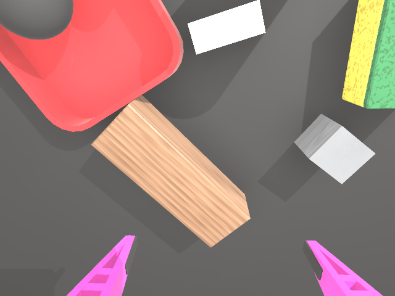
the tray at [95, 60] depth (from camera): 23 centimeters
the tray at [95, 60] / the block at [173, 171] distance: 12 centimeters
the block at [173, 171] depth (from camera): 22 centimeters
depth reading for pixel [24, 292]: 34 centimeters
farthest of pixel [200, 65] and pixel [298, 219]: pixel [298, 219]
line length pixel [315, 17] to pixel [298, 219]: 20 centimeters
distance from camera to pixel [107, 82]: 23 centimeters
